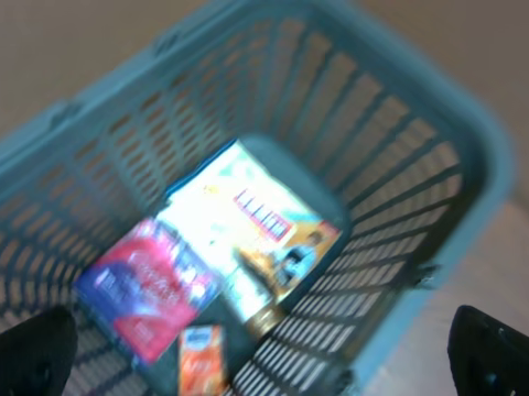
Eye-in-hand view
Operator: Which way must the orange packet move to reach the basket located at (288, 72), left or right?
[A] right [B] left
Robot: [A]
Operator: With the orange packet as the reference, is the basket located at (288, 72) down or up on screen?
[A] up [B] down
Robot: [A]
